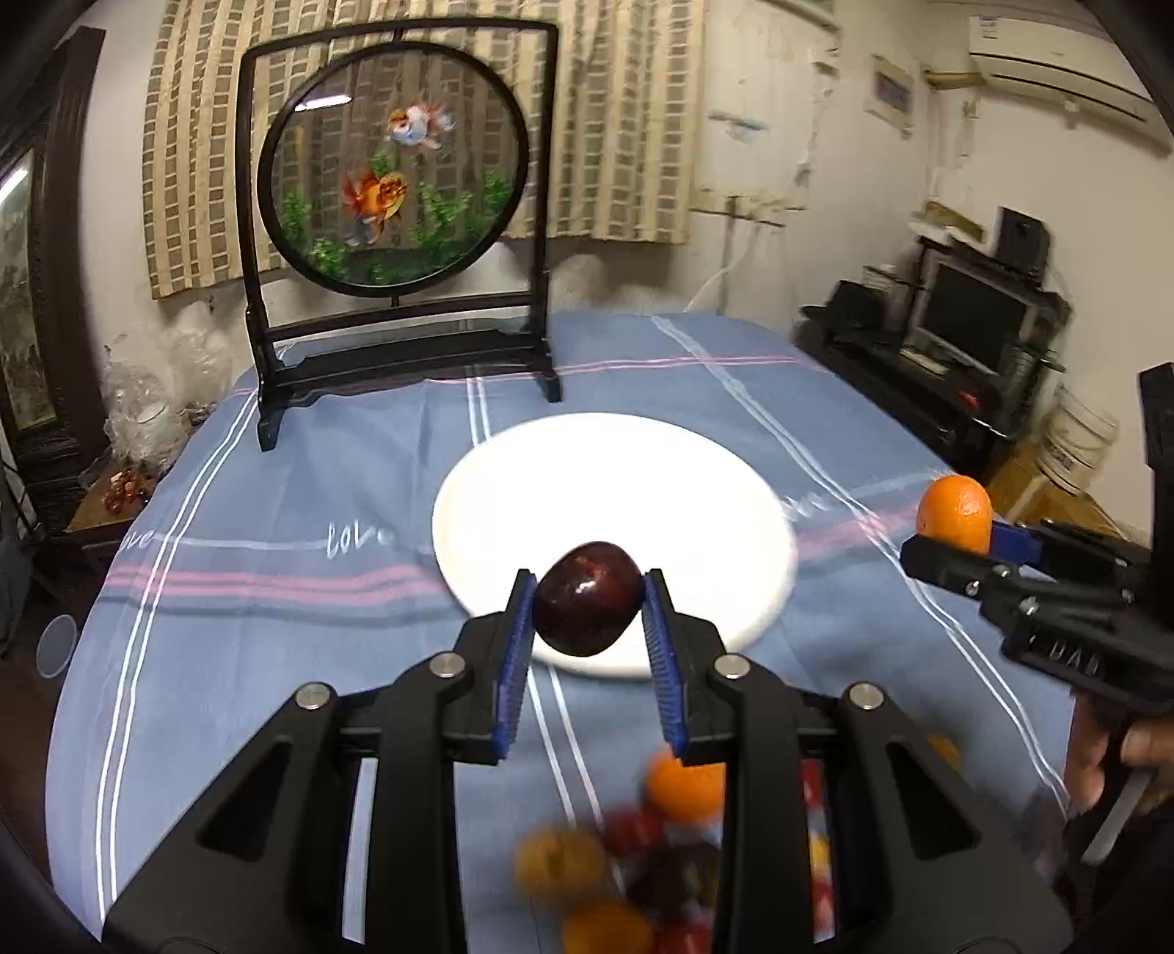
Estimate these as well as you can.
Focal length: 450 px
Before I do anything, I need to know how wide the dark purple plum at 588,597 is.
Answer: 3.0 centimetres.
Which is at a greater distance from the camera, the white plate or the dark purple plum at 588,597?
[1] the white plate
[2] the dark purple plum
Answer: 1
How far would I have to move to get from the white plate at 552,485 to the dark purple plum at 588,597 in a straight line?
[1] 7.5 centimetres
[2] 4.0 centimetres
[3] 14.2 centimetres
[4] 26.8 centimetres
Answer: 4
